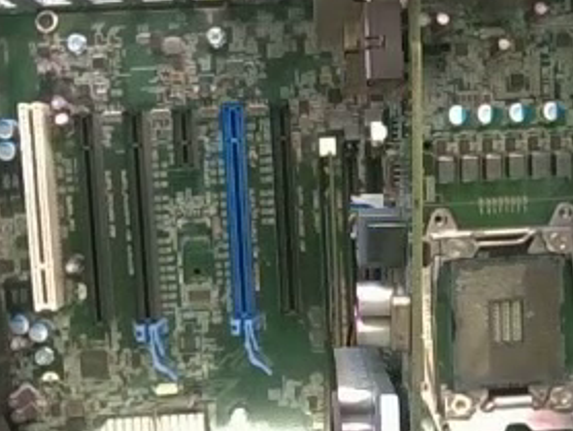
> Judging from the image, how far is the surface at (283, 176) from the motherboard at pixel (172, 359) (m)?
0.094 m.
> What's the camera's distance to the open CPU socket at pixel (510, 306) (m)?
0.355 m.
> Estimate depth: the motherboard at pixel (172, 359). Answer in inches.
14.0 in.
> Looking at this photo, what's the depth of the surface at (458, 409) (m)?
0.354 m.
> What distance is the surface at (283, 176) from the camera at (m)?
0.342 m.
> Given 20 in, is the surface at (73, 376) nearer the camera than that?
Yep.
